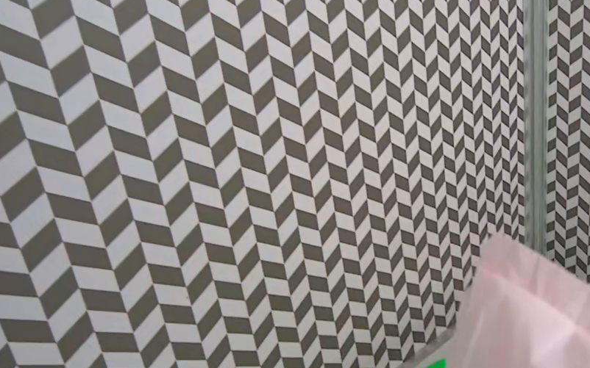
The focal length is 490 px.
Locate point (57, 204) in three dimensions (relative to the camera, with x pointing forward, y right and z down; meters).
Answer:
(0.508, -0.172, 0.017)

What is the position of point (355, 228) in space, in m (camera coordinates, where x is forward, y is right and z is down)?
(0.664, 0.078, 0.056)

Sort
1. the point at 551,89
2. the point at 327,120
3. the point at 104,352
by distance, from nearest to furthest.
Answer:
the point at 104,352 < the point at 327,120 < the point at 551,89

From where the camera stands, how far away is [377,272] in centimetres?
69.6

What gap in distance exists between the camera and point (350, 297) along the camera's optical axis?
0.678 metres

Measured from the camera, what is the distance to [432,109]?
700 mm

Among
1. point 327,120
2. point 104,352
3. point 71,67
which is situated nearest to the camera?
point 71,67

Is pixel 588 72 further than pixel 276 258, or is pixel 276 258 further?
pixel 588 72

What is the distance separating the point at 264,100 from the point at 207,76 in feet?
0.193

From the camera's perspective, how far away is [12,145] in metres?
0.488

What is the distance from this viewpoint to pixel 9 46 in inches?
18.62

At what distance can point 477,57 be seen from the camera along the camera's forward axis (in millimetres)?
730

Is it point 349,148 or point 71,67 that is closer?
point 71,67

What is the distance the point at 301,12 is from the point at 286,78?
69mm

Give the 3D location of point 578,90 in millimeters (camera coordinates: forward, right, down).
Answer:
(736, 459, -152)

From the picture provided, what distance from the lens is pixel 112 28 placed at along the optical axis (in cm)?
49.7

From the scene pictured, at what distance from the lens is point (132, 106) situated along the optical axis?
0.516m

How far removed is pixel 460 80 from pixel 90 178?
1.525ft

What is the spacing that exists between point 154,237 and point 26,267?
0.283 ft

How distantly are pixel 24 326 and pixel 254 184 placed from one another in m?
0.204

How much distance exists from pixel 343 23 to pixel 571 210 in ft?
1.728

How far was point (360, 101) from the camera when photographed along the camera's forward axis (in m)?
0.632

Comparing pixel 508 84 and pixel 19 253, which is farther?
pixel 508 84
